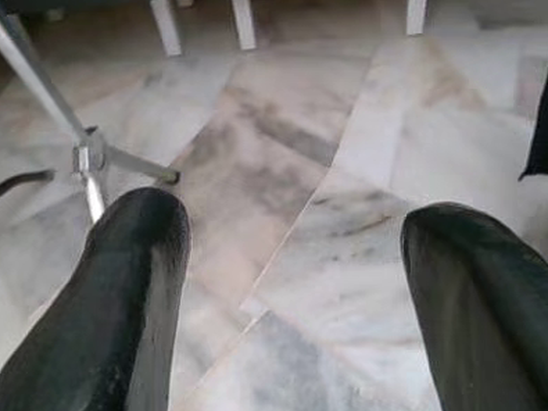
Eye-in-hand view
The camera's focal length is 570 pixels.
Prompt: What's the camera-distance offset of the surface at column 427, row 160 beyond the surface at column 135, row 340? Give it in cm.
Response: 103.7

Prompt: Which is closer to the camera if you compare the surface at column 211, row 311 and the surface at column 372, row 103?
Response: surface at column 211, row 311

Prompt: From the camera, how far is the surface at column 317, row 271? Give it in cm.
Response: 96.4

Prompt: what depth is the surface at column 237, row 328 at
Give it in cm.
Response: 91.2

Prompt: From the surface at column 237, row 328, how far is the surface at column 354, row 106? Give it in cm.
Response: 57.1

